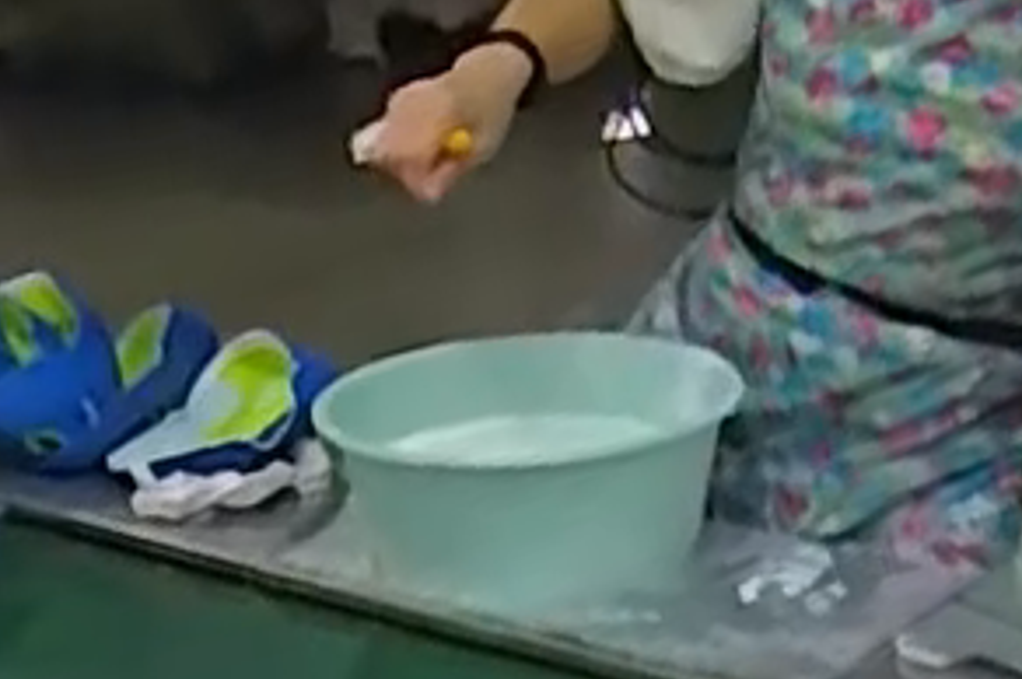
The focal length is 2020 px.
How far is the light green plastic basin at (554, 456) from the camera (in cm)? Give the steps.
Edge pixels: (316, 432), (744, 388)
Physical size ≈ 33.2 cm
Size in the image = sqrt((744 - 316)^2 + (432 - 388)^2) = 430 px
Distance = focal length * physical size / size in the image = 2020 * 33.2 / 430 = 156.0 cm
